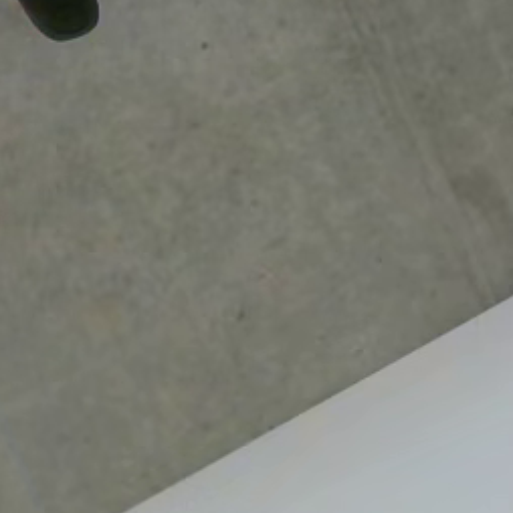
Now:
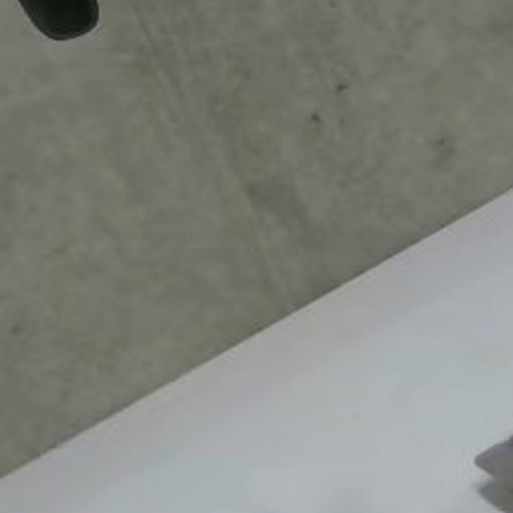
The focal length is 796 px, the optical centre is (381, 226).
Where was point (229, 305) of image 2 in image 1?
[433, 297]
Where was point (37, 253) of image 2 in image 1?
[259, 244]
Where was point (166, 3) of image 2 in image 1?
[376, 0]
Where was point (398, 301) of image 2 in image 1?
out of view
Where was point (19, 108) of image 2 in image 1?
[243, 106]
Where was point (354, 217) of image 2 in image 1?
out of view
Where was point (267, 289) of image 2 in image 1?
[470, 281]
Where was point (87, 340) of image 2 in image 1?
[303, 327]
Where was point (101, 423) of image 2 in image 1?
[316, 406]
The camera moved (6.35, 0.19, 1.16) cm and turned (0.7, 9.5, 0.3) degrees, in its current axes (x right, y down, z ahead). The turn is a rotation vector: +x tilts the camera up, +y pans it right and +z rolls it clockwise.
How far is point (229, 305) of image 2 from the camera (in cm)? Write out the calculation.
Match in image 1: (433, 297)
Lens distortion: small
With the camera's turn undone = (433, 297) rotated by (-0.7, -9.5, -0.3) degrees = (301, 307)
Shift in x = 301 - 229 = 72 px
Pixels from centre = 301 - 381 = -80 px
Depth = (focal length · move right - pixels from centre · move ahead) / shift = (796 · 6.35 - (-80) · 1.16) / 72 = (5054.6 - (-92.8)) / 72 = 5147.4 / 72 = 71.5 cm
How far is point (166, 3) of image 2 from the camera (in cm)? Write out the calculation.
Match in image 1: (376, 0)
Lens distortion: small
With the camera's turn undone = (376, 0) rotated by (-0.7, -9.5, -0.3) degrees = (242, 8)
Shift in x = 242 - 166 = 76 px
Pixels from centre = 242 - 381 = -139 px
Depth = (focal length · move right - pixels from centre · move ahead) / shift = (796 · 6.35 - (-139) · 1.16) / 76 = (5054.6 - (-161.24)) / 76 = 5215.84 / 76 = 68.6 cm
